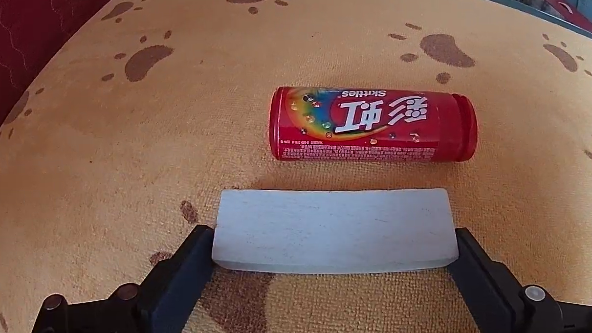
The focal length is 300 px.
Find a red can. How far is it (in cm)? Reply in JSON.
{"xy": [372, 125], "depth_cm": 12.1}
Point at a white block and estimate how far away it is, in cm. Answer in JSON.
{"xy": [266, 231], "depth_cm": 10.5}
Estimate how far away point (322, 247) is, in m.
0.101
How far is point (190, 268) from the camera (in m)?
0.085
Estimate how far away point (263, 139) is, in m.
0.147
